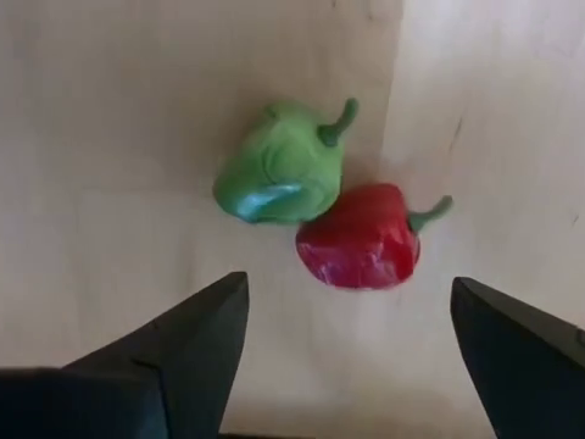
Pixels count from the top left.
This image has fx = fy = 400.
Cropping slivers off the image's lower edge, which object is lost sooner, the red pepper at (x=363, y=238) or the green pepper at (x=280, y=165)?
Answer: The red pepper.
Were the photo printed and hung upside down on a wall, which of the green pepper at (x=280, y=165) or the red pepper at (x=363, y=238) would be seen nearer the floor?
Answer: The green pepper.
